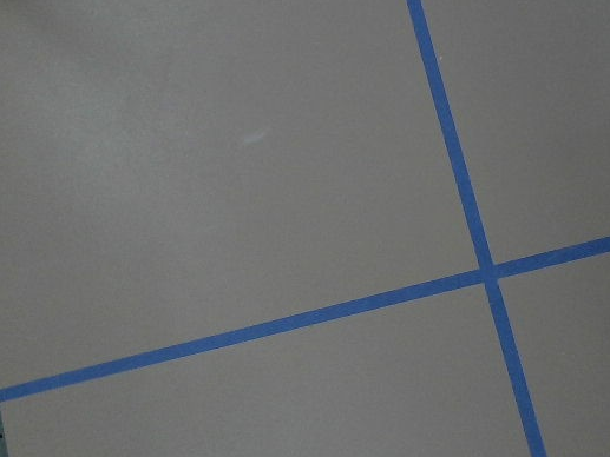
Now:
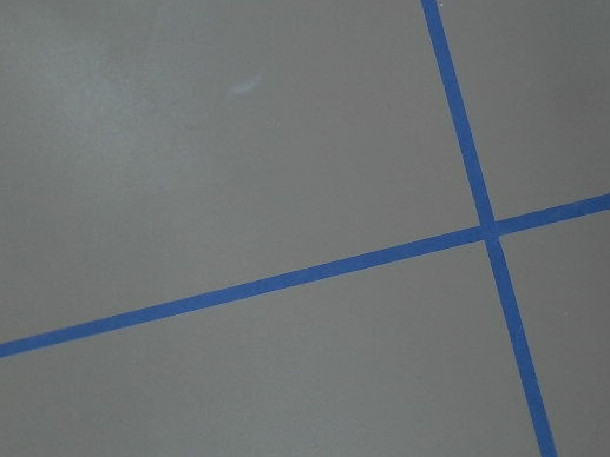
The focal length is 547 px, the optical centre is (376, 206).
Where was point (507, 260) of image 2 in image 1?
[506, 302]
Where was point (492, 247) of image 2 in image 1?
[491, 290]
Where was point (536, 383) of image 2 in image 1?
[535, 420]
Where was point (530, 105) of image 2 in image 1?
[526, 154]
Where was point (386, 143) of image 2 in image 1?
[389, 190]
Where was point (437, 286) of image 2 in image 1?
[439, 327]
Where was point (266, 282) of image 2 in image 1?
[276, 322]
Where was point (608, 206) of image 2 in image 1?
[601, 251]
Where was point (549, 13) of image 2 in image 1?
[543, 66]
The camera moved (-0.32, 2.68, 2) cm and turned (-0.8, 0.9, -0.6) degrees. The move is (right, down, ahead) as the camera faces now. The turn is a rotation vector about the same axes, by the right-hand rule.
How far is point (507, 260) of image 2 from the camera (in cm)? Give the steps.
Match in image 1: (506, 302)
Lens distortion: small
With the camera's turn undone = (506, 302) rotated by (0.8, -0.9, 0.6) degrees = (496, 295)
Shift in y = 295 - 260 = 35 px
Pixels from centre = 295 - 206 = 89 px
Depth = (focal length * move down - pixels from centre * move ahead) / shift = (547 * 2.68 - 89 * 2) / 35 = (1465.96 - 178) / 35 = 1287.96 / 35 = 36.8 cm
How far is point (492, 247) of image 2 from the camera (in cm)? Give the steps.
Match in image 1: (491, 290)
Lens distortion: small
With the camera's turn undone = (491, 290) rotated by (0.8, -0.9, 0.6) degrees = (481, 283)
Shift in y = 283 - 247 = 36 px
Pixels from centre = 283 - 206 = 77 px
Depth = (focal length * move down - pixels from centre * move ahead) / shift = (547 * 2.68 - 77 * 2) / 36 = (1465.96 - 154) / 36 = 1311.96 / 36 = 36.4 cm
